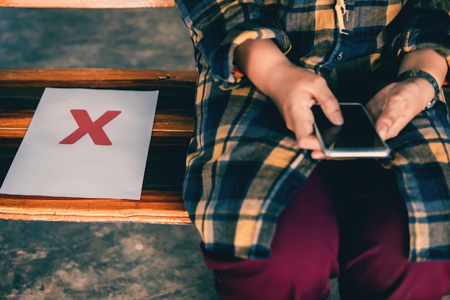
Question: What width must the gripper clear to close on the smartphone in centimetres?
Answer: approximately 6.3 centimetres

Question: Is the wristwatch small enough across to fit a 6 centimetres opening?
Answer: yes

